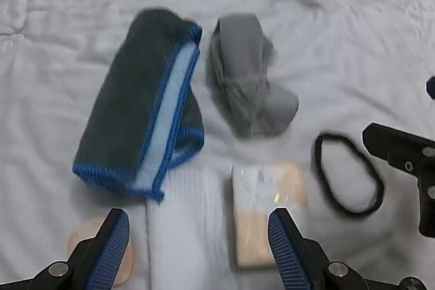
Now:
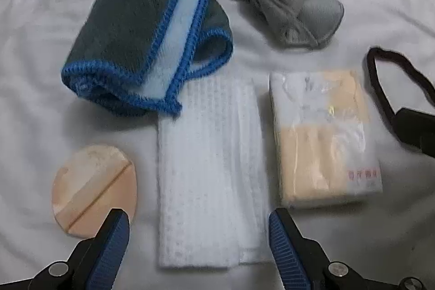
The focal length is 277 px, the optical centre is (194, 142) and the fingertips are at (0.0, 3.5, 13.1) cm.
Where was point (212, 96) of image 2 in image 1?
[187, 183]
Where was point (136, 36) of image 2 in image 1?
[130, 144]
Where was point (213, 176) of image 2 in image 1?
[188, 245]
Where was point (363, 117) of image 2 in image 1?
[302, 202]
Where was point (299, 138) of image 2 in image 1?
[250, 220]
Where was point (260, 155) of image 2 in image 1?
[222, 230]
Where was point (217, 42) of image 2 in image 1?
[191, 139]
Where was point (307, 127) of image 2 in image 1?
[257, 212]
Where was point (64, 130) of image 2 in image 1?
[72, 203]
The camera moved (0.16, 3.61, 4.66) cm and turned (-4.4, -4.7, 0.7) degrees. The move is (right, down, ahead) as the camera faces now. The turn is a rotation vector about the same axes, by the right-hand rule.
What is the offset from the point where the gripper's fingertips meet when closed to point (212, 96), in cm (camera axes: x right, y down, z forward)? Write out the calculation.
In image 1: (187, 183)
Lens distortion: small
Without the rotation = (187, 183) rotated by (4.4, 4.7, -0.7) degrees = (210, 161)
Parallax in y = 161 - 96 = 65 px
Pixels from centre = 161 - 142 = 19 px
Depth = (focal length × move down - pixels from centre × move ahead) / parallax = (277 × 3.61 - 19 × 4.66) / 65 = (999.97 - 88.54) / 65 = 911.43 / 65 = 14.0 cm
Right of the camera = (x - centre x) × depth / focal length = (212 - 194) × 14.0 / 277 = 0.9 cm
Down from the camera = (y - centre y) × depth / focal length = (96 - 142) × 14.0 / 277 = -2.3 cm
Offset = (right, down, depth) - fingertips = (0.9, -2.3, 14.0) - (0.0, 3.5, 13.1) = (0.9, -5.8, 0.9) cm
Is that point where the fingertips would close? no
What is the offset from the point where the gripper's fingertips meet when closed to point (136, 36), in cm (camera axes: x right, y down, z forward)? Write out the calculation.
In image 1: (130, 144)
Lens distortion: too large to triangulate
Depth ≈ 11.2 cm
Right of the camera ≈ -2.5 cm
Down from the camera ≈ -4.6 cm
Offset = (right, down, depth) - fingertips = (-2.5, -4.6, 11.2) - (0.0, 3.5, 13.1) = (-2.5, -8.1, -1.9) cm
Is that point where the fingertips would close? no
